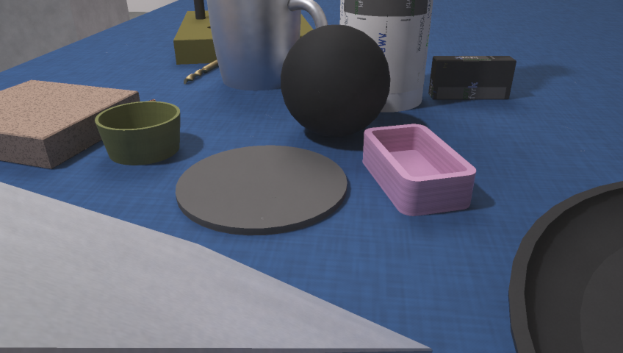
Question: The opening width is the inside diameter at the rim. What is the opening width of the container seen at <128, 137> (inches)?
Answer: 1.8 inches.

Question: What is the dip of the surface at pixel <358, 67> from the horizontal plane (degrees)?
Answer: 63 deg.

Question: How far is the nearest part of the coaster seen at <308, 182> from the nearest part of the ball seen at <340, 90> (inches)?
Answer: 0.6 inches.

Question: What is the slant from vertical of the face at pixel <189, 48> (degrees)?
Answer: 0 deg.

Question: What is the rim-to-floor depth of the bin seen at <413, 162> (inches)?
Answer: 0.6 inches.

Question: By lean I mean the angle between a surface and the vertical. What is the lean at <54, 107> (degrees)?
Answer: 90 deg.

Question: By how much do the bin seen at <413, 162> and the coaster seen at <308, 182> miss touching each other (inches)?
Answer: 0.7 inches.

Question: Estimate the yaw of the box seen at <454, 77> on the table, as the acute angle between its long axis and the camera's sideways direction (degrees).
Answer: 0 deg.

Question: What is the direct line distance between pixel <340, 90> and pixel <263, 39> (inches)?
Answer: 5.4 inches.

